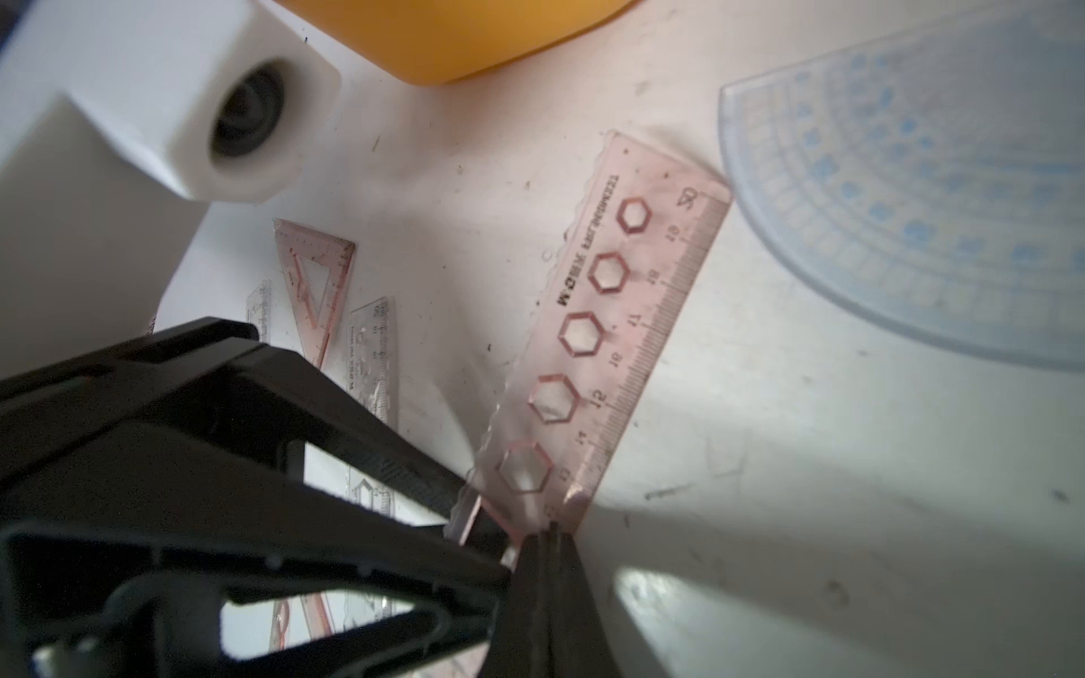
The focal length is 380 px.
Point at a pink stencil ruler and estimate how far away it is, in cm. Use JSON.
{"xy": [623, 328], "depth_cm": 9.5}
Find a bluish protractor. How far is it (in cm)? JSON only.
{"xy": [916, 206], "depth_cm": 6.7}
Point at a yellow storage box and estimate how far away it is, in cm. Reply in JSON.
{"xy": [469, 35], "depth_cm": 11.2}
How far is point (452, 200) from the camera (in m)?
0.14
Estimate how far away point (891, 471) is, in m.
0.06
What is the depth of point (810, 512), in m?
0.07
